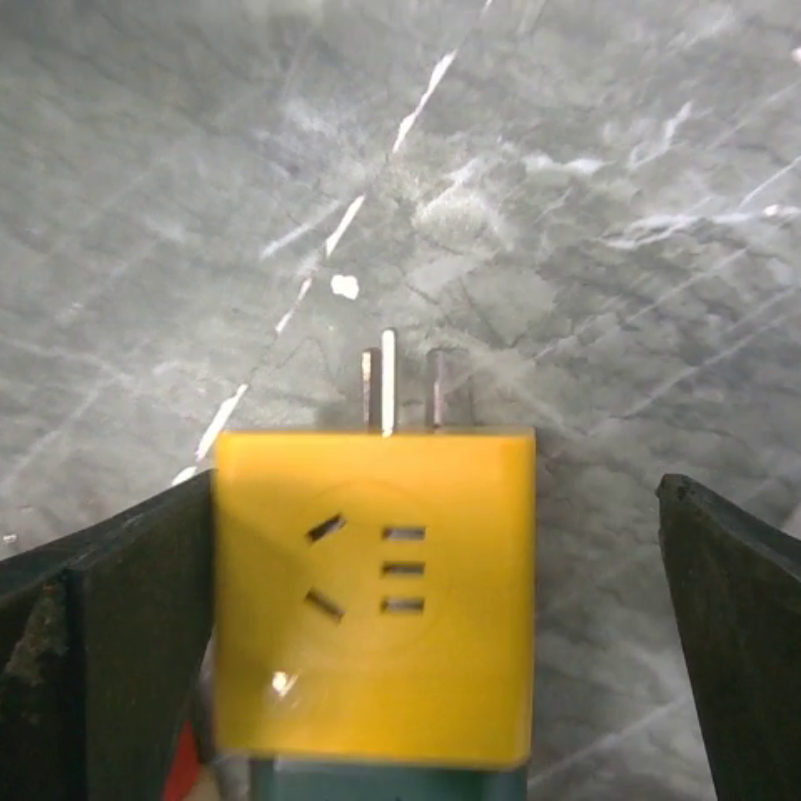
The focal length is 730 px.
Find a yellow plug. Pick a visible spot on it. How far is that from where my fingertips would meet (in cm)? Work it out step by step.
Where the fingertips would meet: at (444, 488), depth ≈ 14.9 cm
Yellow plug: at (377, 518), depth ≈ 12.8 cm
Forward = object depth - fingertip depth = 12.8 - 14.9 = -2.1 cm
Right of the fingertips ≈ -1.1 cm
Down from the fingertips ≈ 0.3 cm
Distance = √(forward² + right² + down²) = √((-2.1)² + (-1.1)² + 0.3²) = 2.4 cm
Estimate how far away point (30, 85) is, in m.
0.18
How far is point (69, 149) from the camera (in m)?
0.18
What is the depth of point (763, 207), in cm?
17.2
